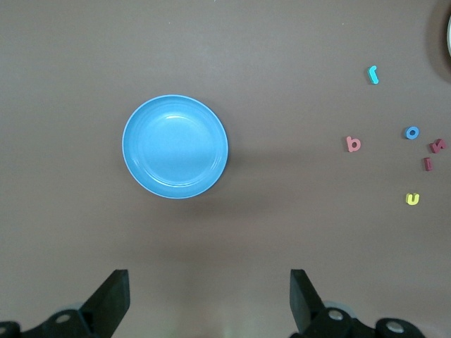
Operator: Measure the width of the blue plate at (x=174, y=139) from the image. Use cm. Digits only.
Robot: 20
